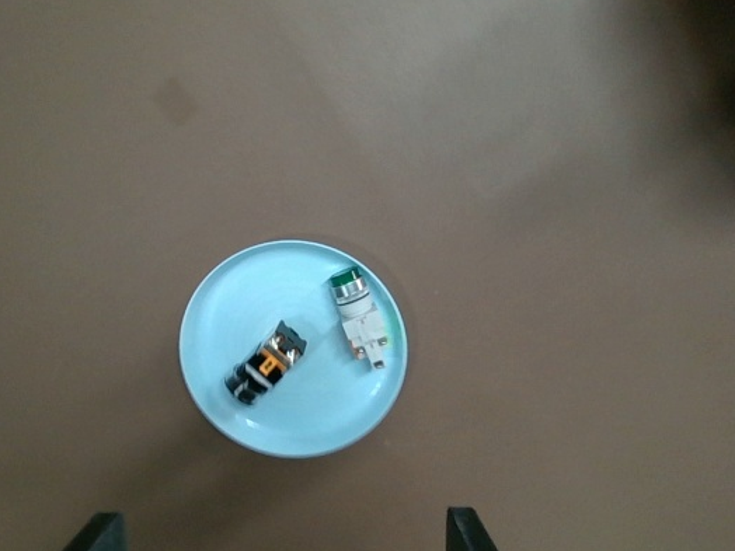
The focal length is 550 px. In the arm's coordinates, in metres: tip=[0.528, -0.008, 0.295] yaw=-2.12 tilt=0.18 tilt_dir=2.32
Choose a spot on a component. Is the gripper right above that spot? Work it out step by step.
Component: pixel (255, 376)
Going straight down, the gripper lands at: (328, 298)
Gap right in the image ~ -0.057 m
Gap up in the image ~ -0.054 m
Image right, in the arm's axes = (cos(yaw), sin(yaw)) = (cos(-2.12), sin(-2.12)) = (-0.522, -0.853)
Image up, in the arm's axes = (-sin(yaw), cos(yaw)) = (0.853, -0.522)
Move = gap right * image right + gap up * image up = -0.057 * (-0.522, -0.853) + (-0.054) * (0.853, -0.522) = (-0.016, 0.077) m
Target = tip + move = (0.528, -0.008) + (-0.016, 0.077) = (0.512, 0.069) m
Distance to move = sqrt((-0.016)**2 + 0.077**2) = 0.079 m
Lined up (within 0.02 m)? 0.079 >= 0.02, so no
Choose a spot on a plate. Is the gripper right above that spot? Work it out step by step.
Plate: pixel (330, 400)
Going straight down, the gripper lands at: (328, 298)
Gap right in the image ~ 0.000 m
Gap up in the image ~ -0.089 m
Image right, in the arm's axes = (cos(yaw), sin(yaw)) = (cos(-2.12), sin(-2.12)) = (-0.522, -0.853)
Image up, in the arm's axes = (-sin(yaw), cos(yaw)) = (0.853, -0.522)
Move = gap right * image right + gap up * image up = 0.000 * (-0.522, -0.853) + (-0.089) * (0.853, -0.522) = (-0.076, 0.046) m
Target = tip + move = (0.528, -0.008) + (-0.076, 0.046) = (0.452, 0.038) m
Distance to move = sqrt((-0.076)**2 + 0.046**2) = 0.089 m
Lined up (within 0.02 m)? 0.089 >= 0.02, so no
